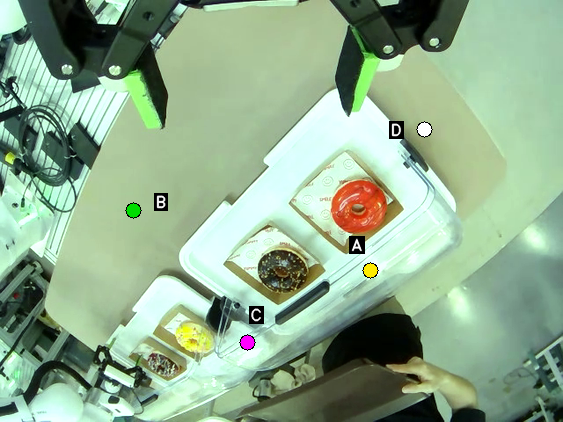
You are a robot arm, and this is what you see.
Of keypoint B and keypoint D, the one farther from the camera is keypoint B.
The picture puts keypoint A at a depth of 37.1 centimeters.
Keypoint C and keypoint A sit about 22.4 centimeters from each other.
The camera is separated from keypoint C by 45.7 centimeters.
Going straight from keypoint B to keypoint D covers 55.5 centimeters.
